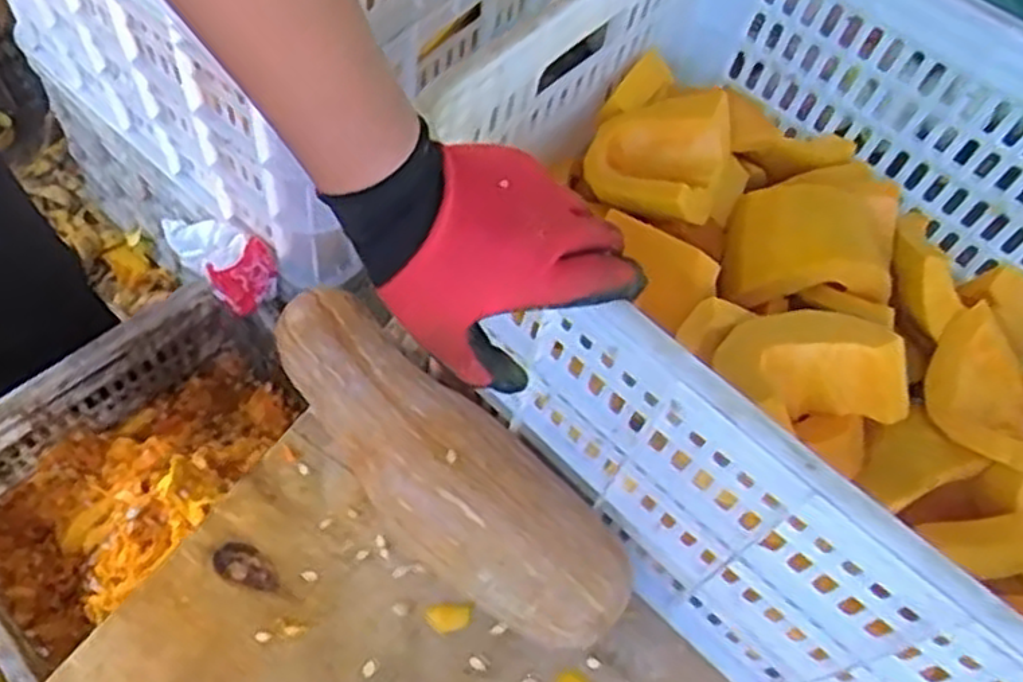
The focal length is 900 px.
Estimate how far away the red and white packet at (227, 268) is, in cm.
90.0
